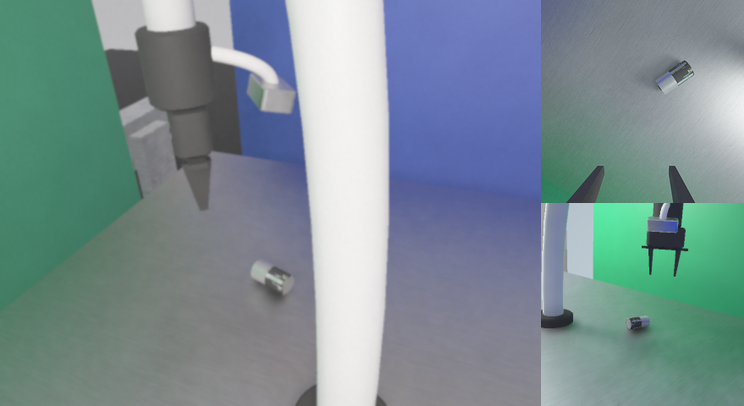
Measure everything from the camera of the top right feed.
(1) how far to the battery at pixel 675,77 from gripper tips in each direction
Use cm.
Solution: right by 4.7 cm, up by 7.1 cm, forward by 9.2 cm
